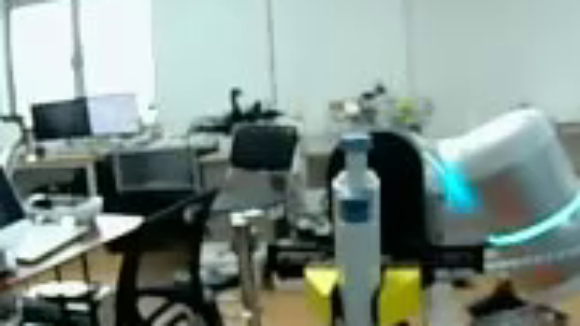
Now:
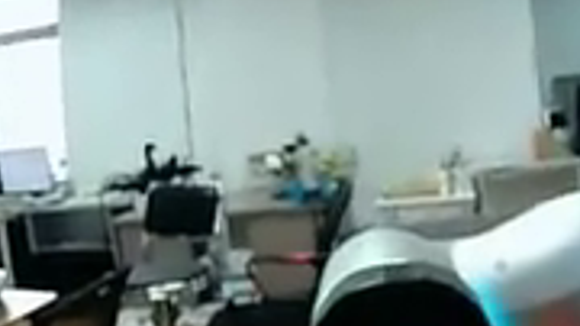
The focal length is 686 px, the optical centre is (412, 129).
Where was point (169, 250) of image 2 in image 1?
[250, 182]
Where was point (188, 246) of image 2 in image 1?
[268, 180]
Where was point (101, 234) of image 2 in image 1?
[185, 173]
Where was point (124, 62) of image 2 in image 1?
[211, 12]
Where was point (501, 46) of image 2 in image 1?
[575, 5]
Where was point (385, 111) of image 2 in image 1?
[461, 63]
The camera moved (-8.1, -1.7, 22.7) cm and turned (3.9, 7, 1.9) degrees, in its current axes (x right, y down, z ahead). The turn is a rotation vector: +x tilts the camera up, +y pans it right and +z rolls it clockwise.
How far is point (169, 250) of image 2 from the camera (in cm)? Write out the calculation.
In image 1: (250, 182)
Lens distortion: too large to triangulate
Depth by eye ≈ 219.3 cm
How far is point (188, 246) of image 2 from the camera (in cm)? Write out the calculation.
In image 1: (268, 180)
Lens distortion: too large to triangulate
Depth by eye ≈ 220.9 cm
